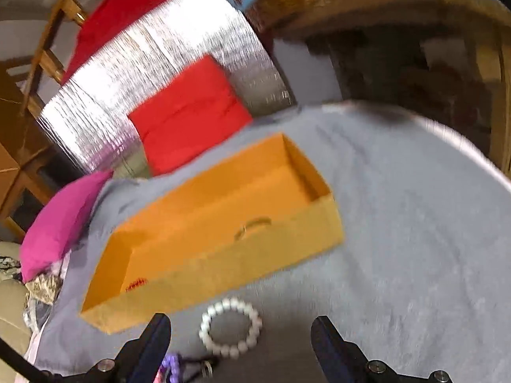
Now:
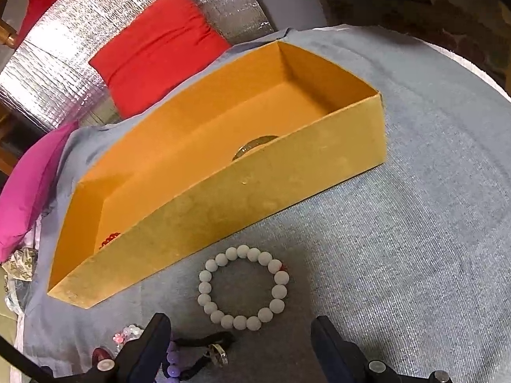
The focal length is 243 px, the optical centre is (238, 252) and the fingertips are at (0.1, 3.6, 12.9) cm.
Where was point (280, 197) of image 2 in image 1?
[265, 266]
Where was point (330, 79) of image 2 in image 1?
[311, 175]
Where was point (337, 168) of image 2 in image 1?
[304, 247]
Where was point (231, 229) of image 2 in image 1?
[228, 286]
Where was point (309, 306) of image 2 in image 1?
[273, 344]
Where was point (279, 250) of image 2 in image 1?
[258, 304]
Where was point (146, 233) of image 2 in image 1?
[168, 284]
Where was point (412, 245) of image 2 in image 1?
[353, 304]
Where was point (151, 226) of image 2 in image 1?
[171, 280]
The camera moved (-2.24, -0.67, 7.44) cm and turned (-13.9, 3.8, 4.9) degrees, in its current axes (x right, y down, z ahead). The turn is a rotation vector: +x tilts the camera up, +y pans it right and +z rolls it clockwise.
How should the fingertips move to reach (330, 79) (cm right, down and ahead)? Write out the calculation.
Same point in image 1: (311, 175)
Lens distortion: too large to triangulate
Depth ≈ 15.7 cm
Right of the camera ≈ 7.9 cm
Down from the camera ≈ -14.8 cm
From the fingertips = (right, down, depth) - fingertips = (7.9, -14.8, 15.7) - (0.1, 3.6, 12.9) = (7.8, -18.4, 2.8) cm
Would the fingertips close on that exact spot? no
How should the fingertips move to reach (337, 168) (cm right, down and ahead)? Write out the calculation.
Same point in image 1: (304, 247)
Lens distortion: too large to triangulate
Depth ≈ 14.9 cm
Right of the camera ≈ 6.8 cm
Down from the camera ≈ -5.8 cm
From the fingertips = (right, down, depth) - fingertips = (6.8, -5.8, 14.9) - (0.1, 3.6, 12.9) = (6.7, -9.4, 2.0) cm
Would the fingertips close on that exact spot? no
